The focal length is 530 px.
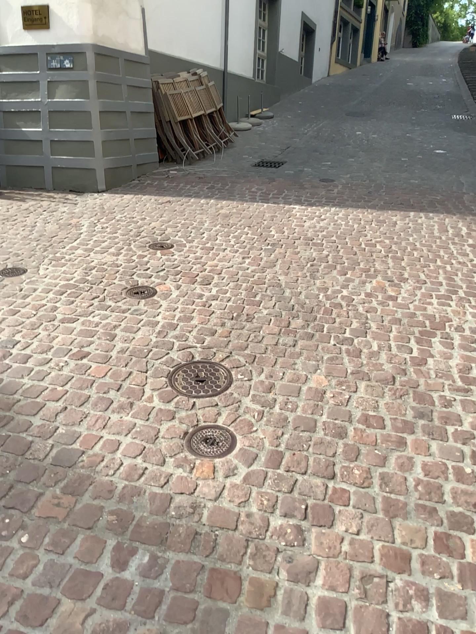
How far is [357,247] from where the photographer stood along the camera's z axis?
4027mm

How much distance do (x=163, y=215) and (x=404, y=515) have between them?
3.56 meters

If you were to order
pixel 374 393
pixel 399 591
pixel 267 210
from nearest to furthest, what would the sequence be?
1. pixel 399 591
2. pixel 374 393
3. pixel 267 210

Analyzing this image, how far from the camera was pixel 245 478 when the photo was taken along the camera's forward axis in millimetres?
1908

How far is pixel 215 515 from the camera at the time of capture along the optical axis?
176 centimetres

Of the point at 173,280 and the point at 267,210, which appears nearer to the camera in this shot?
the point at 173,280

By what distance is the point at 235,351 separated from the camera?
2.67 meters

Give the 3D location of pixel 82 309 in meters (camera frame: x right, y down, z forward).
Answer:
(-0.88, 0.00, 2.97)

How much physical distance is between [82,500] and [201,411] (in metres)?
0.62

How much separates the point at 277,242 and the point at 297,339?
4.82 ft

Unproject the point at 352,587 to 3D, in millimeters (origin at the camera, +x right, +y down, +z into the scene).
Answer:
(338, 814, 1547)

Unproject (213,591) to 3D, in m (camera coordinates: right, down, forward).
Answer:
(-0.07, 0.81, 1.52)

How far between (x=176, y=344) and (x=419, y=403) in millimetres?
1202

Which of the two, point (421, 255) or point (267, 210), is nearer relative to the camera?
point (421, 255)

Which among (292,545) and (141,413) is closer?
(292,545)

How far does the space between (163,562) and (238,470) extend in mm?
445

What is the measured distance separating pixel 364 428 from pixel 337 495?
40 cm

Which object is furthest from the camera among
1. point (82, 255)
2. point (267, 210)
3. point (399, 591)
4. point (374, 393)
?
point (267, 210)

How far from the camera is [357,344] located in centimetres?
276

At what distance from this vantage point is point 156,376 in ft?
8.03

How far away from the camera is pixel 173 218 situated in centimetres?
468

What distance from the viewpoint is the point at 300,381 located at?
2451mm

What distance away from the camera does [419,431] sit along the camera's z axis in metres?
2.16
